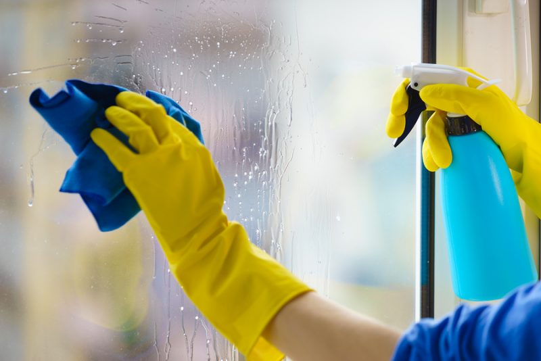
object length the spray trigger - 61 mm.
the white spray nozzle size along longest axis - 104 mm.
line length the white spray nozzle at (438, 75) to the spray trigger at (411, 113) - 53 mm.
